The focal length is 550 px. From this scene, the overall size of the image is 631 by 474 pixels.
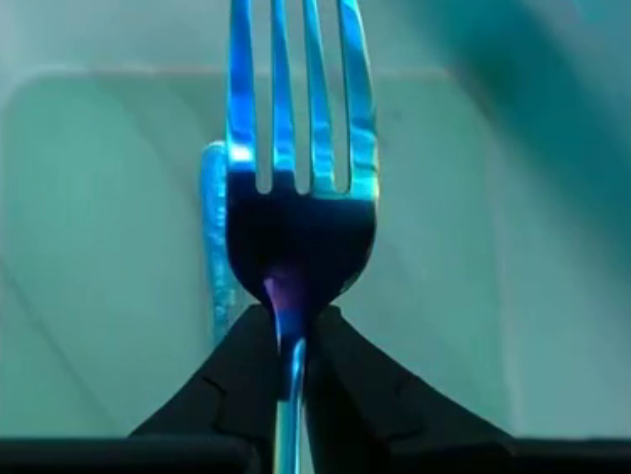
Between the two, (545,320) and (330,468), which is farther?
(545,320)

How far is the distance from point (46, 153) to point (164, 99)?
4.4 cm

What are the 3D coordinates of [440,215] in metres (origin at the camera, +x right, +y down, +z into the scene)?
(0.042, -0.007, 0.200)

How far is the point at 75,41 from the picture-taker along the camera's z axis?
0.18m

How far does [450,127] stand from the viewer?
0.685 ft

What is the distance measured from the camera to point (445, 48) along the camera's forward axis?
215 mm

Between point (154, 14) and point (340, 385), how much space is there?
16.4cm

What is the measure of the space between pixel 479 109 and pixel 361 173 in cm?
12.3

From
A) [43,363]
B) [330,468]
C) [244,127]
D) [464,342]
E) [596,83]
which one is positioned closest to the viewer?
[330,468]

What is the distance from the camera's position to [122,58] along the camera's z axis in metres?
0.18

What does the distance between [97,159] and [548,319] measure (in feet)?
0.54

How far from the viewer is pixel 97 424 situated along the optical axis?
15.9 centimetres

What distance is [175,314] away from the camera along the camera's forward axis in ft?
0.56

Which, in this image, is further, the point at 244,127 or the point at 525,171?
the point at 525,171

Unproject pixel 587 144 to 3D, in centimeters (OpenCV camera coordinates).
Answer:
(10.0, -3.4, 22.1)

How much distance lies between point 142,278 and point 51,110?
6.6 cm

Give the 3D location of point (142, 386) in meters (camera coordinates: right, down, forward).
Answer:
(-0.054, 0.046, 0.163)

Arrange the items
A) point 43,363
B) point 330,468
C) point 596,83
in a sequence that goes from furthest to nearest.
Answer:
point 596,83, point 43,363, point 330,468

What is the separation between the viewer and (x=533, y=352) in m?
0.20

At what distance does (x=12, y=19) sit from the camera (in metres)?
0.18

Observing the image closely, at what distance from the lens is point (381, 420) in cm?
6.5

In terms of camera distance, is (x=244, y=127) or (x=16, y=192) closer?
(x=244, y=127)

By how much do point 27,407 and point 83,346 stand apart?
2.4 cm
